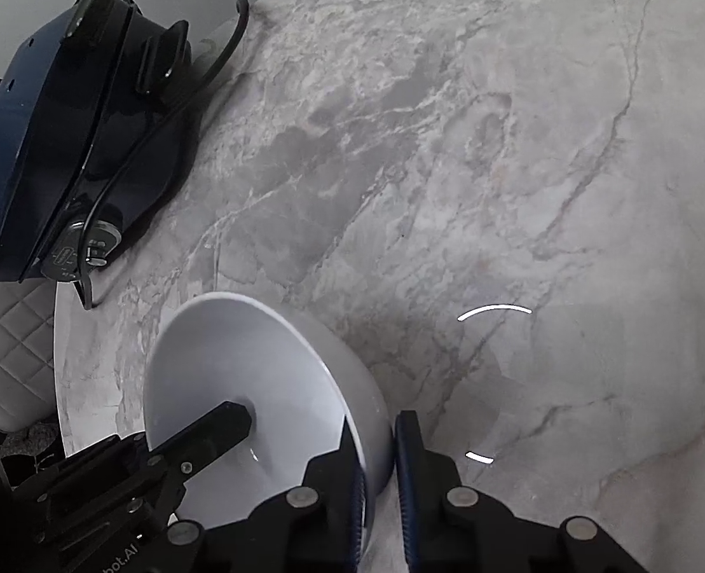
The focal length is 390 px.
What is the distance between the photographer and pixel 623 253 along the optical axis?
0.134 meters

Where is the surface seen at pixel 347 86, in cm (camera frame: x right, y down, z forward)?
(-0.5, -12.4, 22.0)

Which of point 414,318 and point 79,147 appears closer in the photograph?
point 414,318

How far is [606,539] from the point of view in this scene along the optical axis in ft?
0.176

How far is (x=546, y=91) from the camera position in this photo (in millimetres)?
156

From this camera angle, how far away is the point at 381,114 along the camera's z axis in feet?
0.671

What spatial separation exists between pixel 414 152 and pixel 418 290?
0.071 meters

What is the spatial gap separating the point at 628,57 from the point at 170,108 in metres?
0.305

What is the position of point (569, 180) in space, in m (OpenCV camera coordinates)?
(0.094, -0.049, 0.149)

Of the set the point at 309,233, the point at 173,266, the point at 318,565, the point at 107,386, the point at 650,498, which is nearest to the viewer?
the point at 318,565

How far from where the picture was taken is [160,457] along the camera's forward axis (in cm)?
11.6

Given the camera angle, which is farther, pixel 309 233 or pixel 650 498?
pixel 309 233

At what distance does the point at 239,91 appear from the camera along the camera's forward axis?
0.912ft

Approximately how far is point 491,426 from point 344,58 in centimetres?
23.2

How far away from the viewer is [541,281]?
0.498 ft

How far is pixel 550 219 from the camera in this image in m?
0.152

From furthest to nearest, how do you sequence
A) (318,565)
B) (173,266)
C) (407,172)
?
(173,266)
(407,172)
(318,565)

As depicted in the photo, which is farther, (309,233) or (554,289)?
(309,233)

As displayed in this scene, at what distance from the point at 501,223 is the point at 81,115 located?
268mm

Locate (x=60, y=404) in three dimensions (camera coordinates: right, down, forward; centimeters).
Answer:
(-47.1, 17.1, 47.4)

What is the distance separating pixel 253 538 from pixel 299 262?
0.563 feet

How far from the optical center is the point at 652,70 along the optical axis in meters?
0.126

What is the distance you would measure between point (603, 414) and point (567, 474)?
31mm
